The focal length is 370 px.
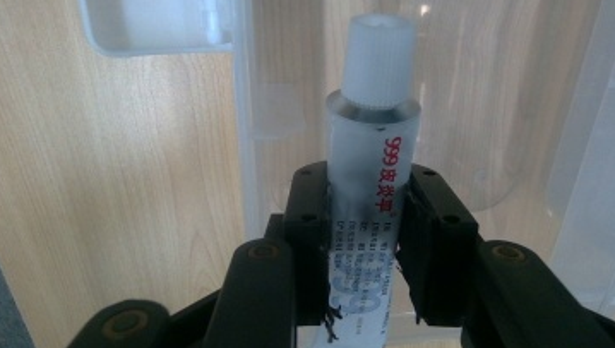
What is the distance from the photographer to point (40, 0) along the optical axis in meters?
0.19

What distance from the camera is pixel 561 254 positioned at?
0.29 m

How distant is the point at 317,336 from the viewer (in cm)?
10.7

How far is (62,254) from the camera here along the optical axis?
25.3 centimetres

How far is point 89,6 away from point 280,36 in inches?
4.65

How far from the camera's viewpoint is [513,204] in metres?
0.27

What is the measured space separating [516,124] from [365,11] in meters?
0.13

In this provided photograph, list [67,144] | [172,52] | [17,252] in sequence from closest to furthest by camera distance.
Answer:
1. [172,52]
2. [67,144]
3. [17,252]

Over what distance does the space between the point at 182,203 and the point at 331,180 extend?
0.18 metres

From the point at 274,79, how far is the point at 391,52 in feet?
0.49

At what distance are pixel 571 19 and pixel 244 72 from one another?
19.9cm

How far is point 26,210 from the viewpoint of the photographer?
23.8 cm

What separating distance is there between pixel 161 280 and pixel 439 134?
21.7cm

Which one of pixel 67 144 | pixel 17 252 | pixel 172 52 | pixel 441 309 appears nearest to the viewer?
pixel 441 309

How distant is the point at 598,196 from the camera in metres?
0.27

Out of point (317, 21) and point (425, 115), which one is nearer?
point (317, 21)

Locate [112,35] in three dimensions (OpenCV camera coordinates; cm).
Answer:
(-5.5, -4.0, 10.9)

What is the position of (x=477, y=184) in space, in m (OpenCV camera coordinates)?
(0.121, 0.007, 0.259)

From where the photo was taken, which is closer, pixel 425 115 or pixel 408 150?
pixel 408 150

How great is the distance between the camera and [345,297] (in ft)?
0.33

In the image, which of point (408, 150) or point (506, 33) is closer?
point (408, 150)

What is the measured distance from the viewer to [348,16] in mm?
206

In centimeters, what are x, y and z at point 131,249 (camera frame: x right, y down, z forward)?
(-11.9, 5.1, 25.6)
